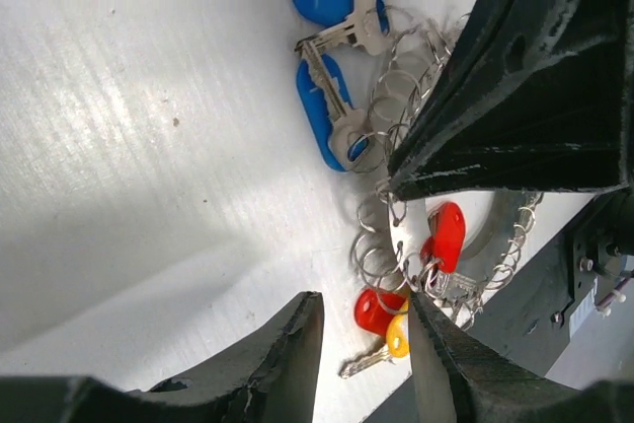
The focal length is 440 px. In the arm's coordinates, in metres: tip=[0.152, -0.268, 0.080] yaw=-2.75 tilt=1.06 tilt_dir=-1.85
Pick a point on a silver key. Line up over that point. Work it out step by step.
Silver key: at (364, 362)
Where the gripper would land: (279, 283)
Error right in the image ≈ 0.051 m
Error up in the image ≈ -0.048 m
Image right, in the arm's axes = (cos(yaw), sin(yaw)) = (cos(-2.75), sin(-2.75)) = (-0.924, -0.382)
Image up, in the arm's axes = (-sin(yaw), cos(yaw)) = (0.382, -0.924)
Move = error right · image right + error up · image up = 0.051 · (-0.924, -0.382) + (-0.048) · (0.382, -0.924) = (-0.065, 0.025) m
Target = tip + move = (0.152, -0.268) + (-0.065, 0.025) = (0.087, -0.243) m
Distance to move = √((-0.065)² + 0.025²) = 0.070 m
Lined up before the move (within 0.02 m)? 0.070 ≥ 0.02, so no
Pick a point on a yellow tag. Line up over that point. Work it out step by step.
Yellow tag: at (396, 332)
Where the gripper would land: (279, 283)
Error right in the image ≈ 0.063 m
Error up in the image ≈ -0.033 m
Image right, in the arm's axes = (cos(yaw), sin(yaw)) = (cos(-2.75), sin(-2.75)) = (-0.924, -0.382)
Image up, in the arm's axes = (-sin(yaw), cos(yaw)) = (0.382, -0.924)
Move = error right · image right + error up · image up = 0.063 · (-0.924, -0.382) + (-0.033) · (0.382, -0.924) = (-0.071, 0.006) m
Target = tip + move = (0.152, -0.268) + (-0.071, 0.006) = (0.081, -0.262) m
Distance to move = √((-0.071)² + 0.006²) = 0.071 m
Lined up before the move (within 0.02 m)? 0.071 ≥ 0.02, so no
